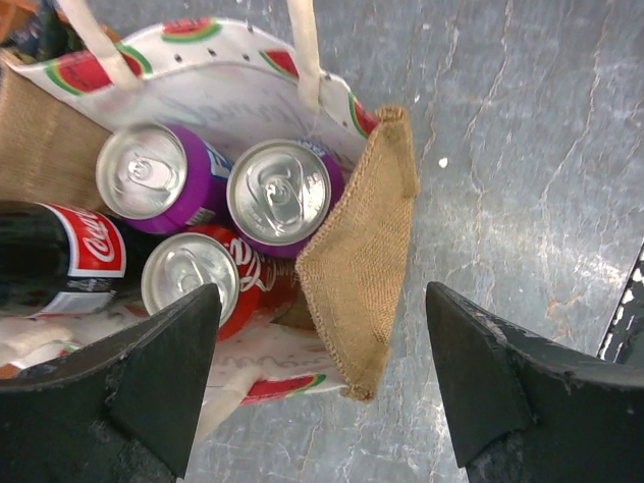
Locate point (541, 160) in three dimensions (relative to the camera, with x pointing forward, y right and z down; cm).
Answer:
(28.9, 16.2, -6.0)

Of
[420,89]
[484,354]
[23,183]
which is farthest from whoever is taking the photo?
[420,89]

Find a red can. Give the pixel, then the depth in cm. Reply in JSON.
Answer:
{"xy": [189, 277], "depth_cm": 20.3}

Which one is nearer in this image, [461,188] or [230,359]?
[230,359]

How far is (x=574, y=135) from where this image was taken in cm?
28.6

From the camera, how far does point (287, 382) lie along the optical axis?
16.9 centimetres

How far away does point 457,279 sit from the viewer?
0.958 ft

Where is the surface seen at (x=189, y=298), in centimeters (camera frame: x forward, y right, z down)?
(12.8, -4.3, 1.8)

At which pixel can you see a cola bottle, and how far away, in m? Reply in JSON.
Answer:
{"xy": [55, 261], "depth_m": 0.179}

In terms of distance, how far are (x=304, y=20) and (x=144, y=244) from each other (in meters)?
0.154

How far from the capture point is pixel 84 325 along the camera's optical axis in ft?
0.694

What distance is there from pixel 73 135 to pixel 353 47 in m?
0.214

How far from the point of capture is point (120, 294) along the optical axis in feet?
0.720

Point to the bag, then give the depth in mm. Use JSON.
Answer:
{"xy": [364, 263], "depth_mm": 213}

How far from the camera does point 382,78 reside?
314mm

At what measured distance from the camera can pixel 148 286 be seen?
0.676ft

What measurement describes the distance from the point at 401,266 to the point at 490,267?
0.065m

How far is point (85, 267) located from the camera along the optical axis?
0.190 m

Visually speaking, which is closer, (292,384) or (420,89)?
(292,384)

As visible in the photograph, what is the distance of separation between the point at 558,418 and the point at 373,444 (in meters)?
0.259
